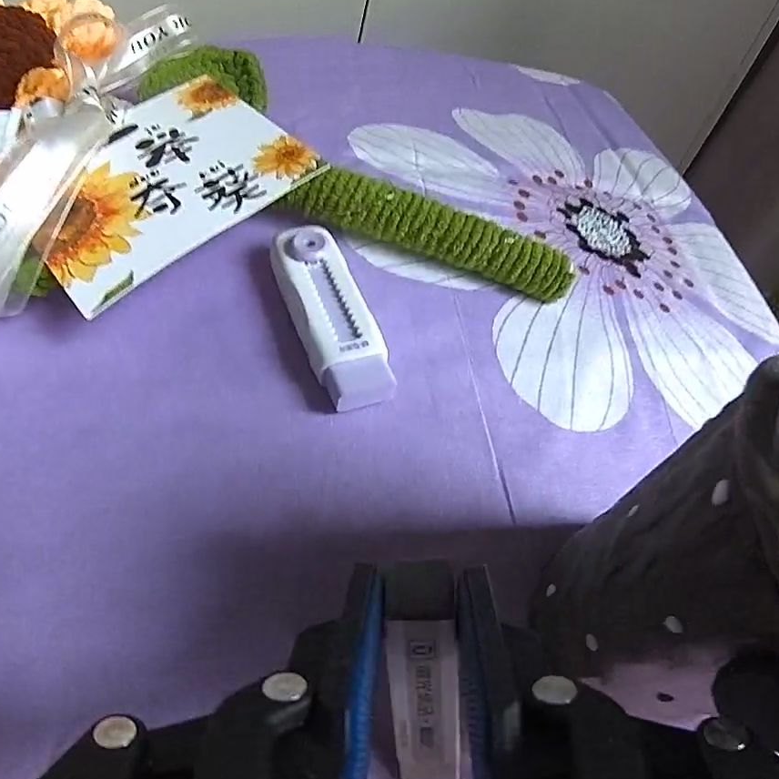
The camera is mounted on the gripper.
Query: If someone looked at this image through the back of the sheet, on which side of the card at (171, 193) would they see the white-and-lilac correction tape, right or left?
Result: Left
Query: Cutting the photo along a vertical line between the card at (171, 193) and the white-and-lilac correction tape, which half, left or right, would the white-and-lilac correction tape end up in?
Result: Right
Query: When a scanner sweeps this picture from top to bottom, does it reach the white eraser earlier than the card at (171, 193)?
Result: No
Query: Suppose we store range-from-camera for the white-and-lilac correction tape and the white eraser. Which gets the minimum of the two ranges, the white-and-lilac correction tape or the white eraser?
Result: The white eraser
